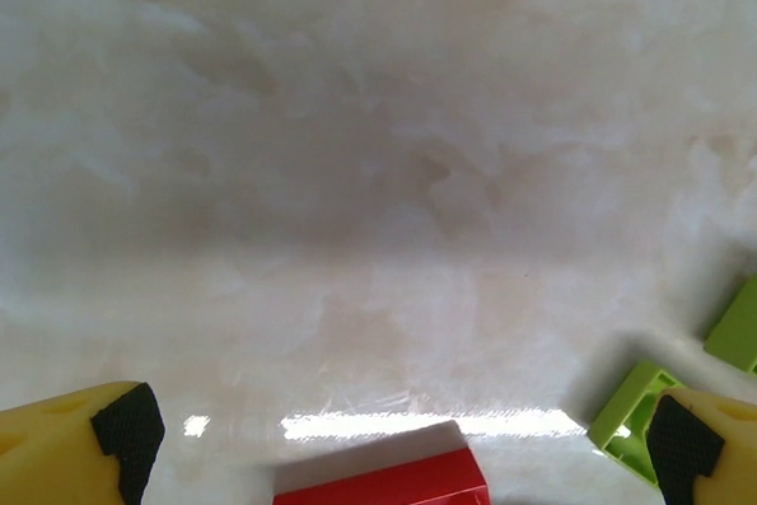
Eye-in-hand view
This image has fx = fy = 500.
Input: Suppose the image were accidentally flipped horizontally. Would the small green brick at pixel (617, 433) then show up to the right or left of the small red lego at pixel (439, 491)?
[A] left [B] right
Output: [A]
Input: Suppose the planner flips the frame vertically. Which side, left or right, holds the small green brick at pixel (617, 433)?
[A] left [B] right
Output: [B]
